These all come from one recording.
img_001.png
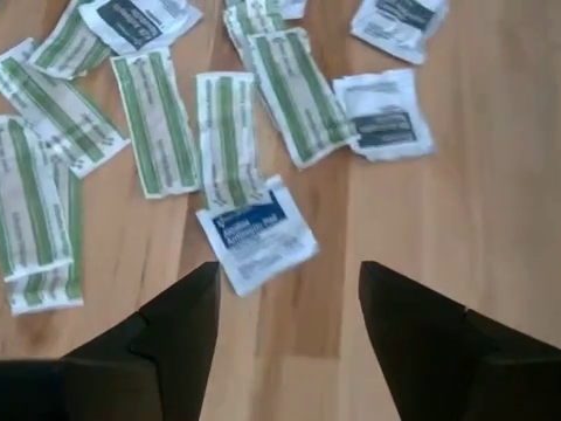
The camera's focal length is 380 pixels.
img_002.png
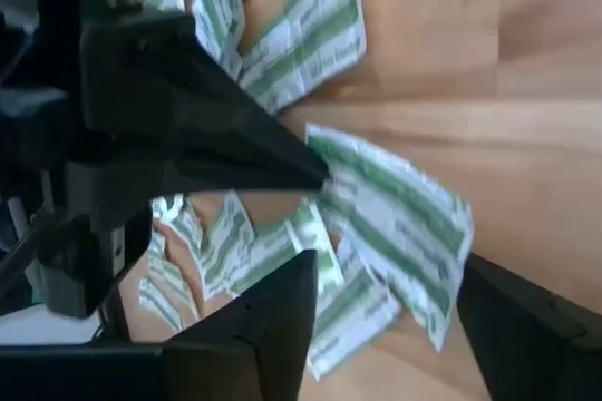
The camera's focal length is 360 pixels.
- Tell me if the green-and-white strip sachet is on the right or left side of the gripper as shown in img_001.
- Left.
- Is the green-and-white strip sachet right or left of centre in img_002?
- Right.
